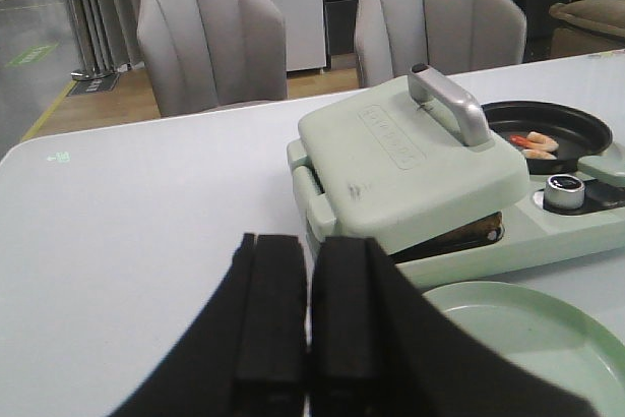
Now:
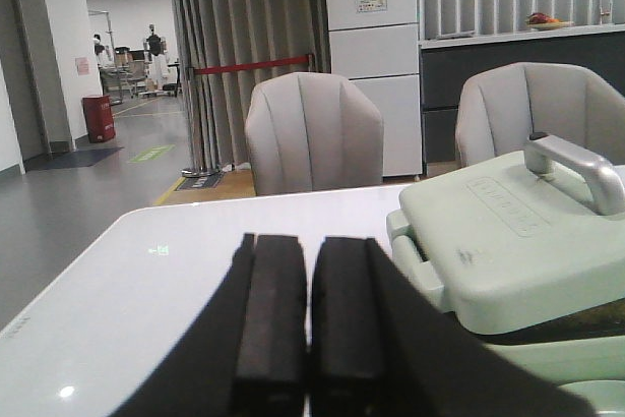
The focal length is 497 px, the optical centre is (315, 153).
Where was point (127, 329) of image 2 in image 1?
[38, 274]
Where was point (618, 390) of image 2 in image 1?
[474, 288]
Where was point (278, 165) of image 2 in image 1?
[179, 72]
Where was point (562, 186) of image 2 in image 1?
[438, 116]
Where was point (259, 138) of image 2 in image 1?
[155, 45]
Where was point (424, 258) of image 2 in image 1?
[320, 190]
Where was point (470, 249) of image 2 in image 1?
[358, 183]
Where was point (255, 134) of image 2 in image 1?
[150, 41]
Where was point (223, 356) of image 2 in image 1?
on the gripper
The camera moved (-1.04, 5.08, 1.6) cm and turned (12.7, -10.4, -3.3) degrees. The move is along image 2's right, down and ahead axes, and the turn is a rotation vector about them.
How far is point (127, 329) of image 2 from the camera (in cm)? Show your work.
Same point in image 1: (38, 274)
Lens distortion: small
Corrected for the turn = (38, 274) rotated by (-12.7, 10.4, 3.3) degrees = (122, 370)
Shift in y = 370 - 329 = 41 px
Pixels from centre = 370 - 153 = 217 px
Depth = (focal length * move down - pixels from centre * move ahead) / shift = (497 * 5.08 - 217 * 1.6) / 41 = (2524.76 - 347.2) / 41 = 2177.56 / 41 = 53.1 cm
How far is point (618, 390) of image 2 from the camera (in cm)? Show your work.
Same point in image 1: (474, 288)
Lens distortion: small
Corrected for the turn = (474, 288) rotated by (-12.7, 10.4, 3.3) degrees = (590, 448)
Shift in y = 448 - 390 = 58 px
Pixels from centre = 448 - 153 = 295 px
Depth = (focal length * move down - pixels from centre * move ahead) / shift = (497 * 5.08 - 295 * 1.6) / 58 = (2524.76 - 472) / 58 = 2052.76 / 58 = 35.4 cm
